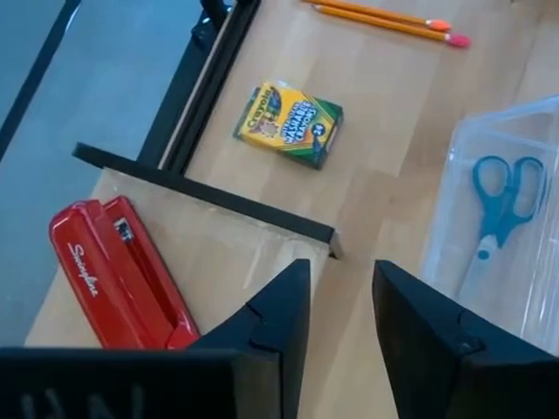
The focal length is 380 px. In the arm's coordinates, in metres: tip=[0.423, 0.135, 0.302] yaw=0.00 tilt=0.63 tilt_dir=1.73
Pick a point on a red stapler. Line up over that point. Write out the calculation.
Red stapler: pixel (119, 274)
Going straight down, the gripper lands at: (352, 306)
Gap right in the picture ≈ -0.141 m
Gap up in the picture ≈ 0.014 m
Picture right, in the arm's axes = (cos(yaw), sin(yaw)) = (cos(0.00), sin(0.00)) = (1.000, 0.000)
Picture up, in the arm's axes = (-sin(yaw), cos(yaw)) = (0.000, 1.000)
Move = gap right · picture right + gap up · picture up = -0.141 · (1.000, 0.000) + 0.014 · (0.000, 1.000) = (-0.141, 0.014) m
Target = tip + move = (0.423, 0.135) + (-0.141, 0.014) = (0.282, 0.149) m
Length of the move = √((-0.141)² + 0.014²) = 0.142 m
Lined up to begin with (within 0.02 m)? 0.142 ≥ 0.02, so no
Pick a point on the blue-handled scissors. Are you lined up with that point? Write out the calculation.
Blue-handled scissors: pixel (500, 215)
Going straight down, the gripper lands at: (352, 306)
Gap right in the picture ≈ 0.159 m
Gap up in the picture ≈ 0.093 m
Picture right, in the arm's axes = (cos(yaw), sin(yaw)) = (cos(0.00), sin(0.00)) = (1.000, 0.000)
Picture up, in the arm's axes = (-sin(yaw), cos(yaw)) = (0.000, 1.000)
Move = gap right · picture right + gap up · picture up = 0.159 · (1.000, 0.000) + 0.093 · (0.000, 1.000) = (0.159, 0.093) m
Target = tip + move = (0.423, 0.135) + (0.159, 0.093) = (0.582, 0.228) m
Length of the move = √(0.159² + 0.093²) = 0.184 m
Lined up (within 0.02 m)? 0.184 ≥ 0.02, so no
